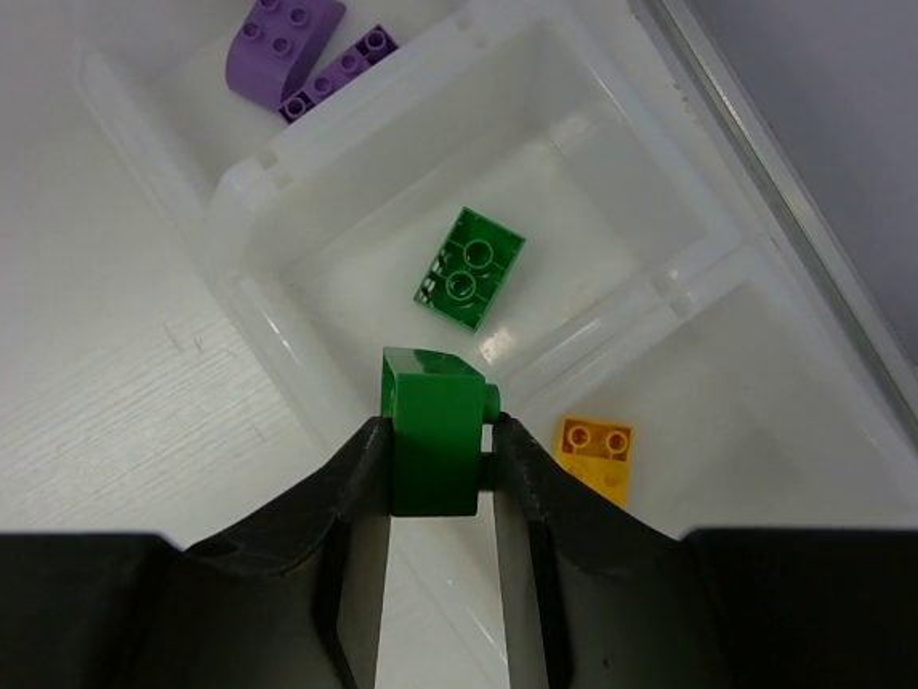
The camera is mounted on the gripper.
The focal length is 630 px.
Q: A sideways reach starts at the green brick seen at x=473, y=261 and ends at the purple brick seen at x=281, y=40. Which image direction is that, left or right?
A: Left.
Q: Suppose the purple brick seen at x=281, y=40 and the green brick seen at x=473, y=261 switched positions. On which side of the purple brick seen at x=281, y=40 would the green brick seen at x=473, y=261 then be, left or right?
A: Left.
